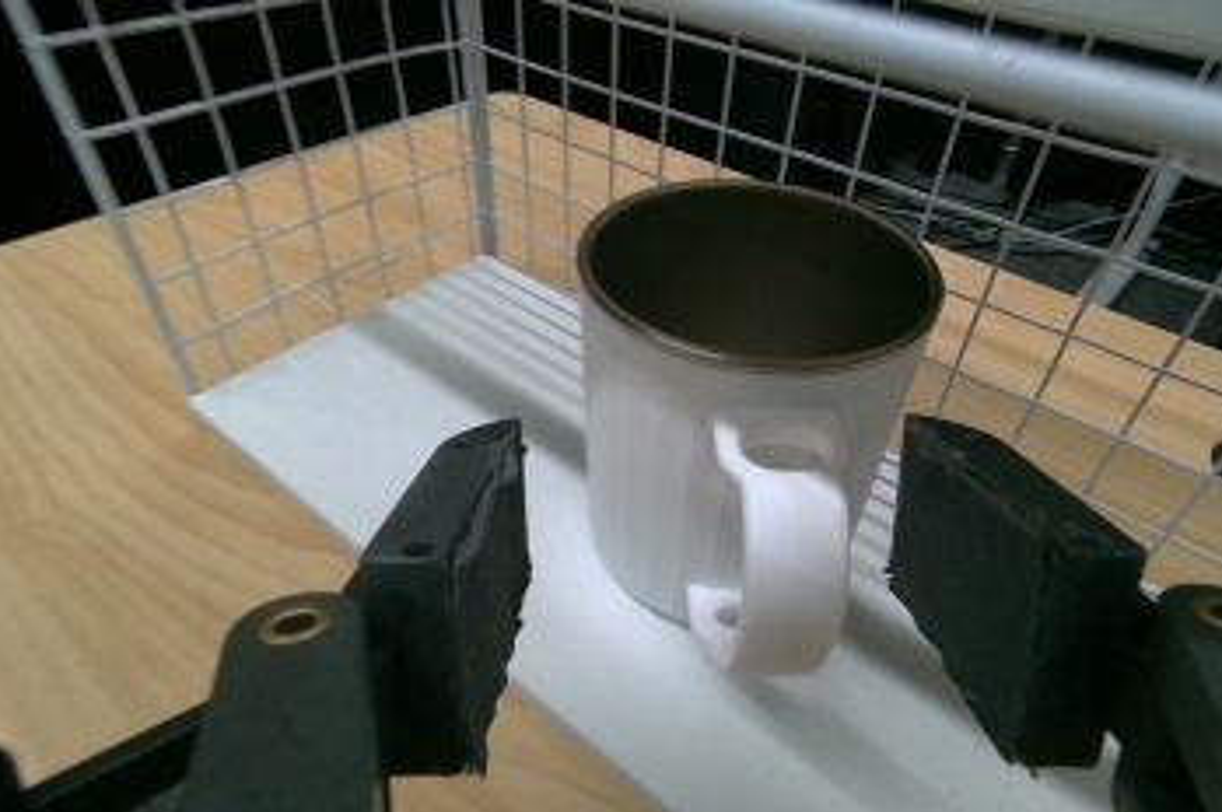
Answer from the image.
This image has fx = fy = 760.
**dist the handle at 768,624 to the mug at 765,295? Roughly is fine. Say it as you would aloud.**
twelve centimetres

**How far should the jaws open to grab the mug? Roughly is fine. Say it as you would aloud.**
seven centimetres

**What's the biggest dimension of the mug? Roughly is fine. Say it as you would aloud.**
thirteen centimetres

